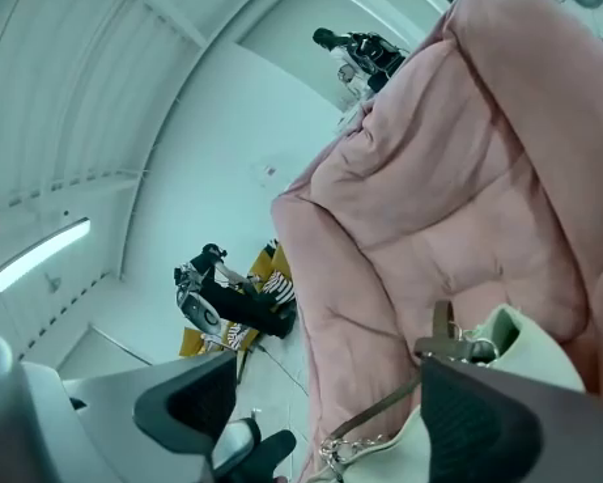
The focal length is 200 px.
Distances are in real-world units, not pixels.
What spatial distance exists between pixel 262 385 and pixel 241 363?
958 millimetres

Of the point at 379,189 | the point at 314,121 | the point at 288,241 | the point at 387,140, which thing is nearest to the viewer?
the point at 387,140

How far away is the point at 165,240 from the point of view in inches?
103.67

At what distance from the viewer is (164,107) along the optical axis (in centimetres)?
197.5

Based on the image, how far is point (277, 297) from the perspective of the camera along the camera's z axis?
226.7 centimetres

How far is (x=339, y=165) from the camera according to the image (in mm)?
338

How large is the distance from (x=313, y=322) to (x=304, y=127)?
236.2 cm

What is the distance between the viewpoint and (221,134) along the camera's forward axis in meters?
2.219

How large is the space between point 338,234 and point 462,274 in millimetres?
247

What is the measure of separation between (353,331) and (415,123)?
375mm

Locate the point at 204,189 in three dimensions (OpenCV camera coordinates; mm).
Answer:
(-1242, -683, 2432)

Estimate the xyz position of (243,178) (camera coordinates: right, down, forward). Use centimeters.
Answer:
(-71.2, -77.8, 239.7)

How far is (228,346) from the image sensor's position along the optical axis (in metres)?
2.682

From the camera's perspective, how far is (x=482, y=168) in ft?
0.667

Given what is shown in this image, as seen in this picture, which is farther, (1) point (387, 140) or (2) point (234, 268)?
(2) point (234, 268)

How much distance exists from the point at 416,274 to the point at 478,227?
135 mm

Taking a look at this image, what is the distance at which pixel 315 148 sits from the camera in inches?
89.48

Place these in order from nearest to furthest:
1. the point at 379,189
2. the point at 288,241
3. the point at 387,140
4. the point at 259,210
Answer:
the point at 387,140
the point at 379,189
the point at 288,241
the point at 259,210

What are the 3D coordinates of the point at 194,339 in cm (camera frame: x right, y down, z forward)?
(-175.9, 152.5, 277.3)

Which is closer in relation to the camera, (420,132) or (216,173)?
(420,132)

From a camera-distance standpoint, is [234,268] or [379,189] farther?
[234,268]

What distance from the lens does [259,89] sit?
6.761ft

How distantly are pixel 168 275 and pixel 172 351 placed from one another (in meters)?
1.199
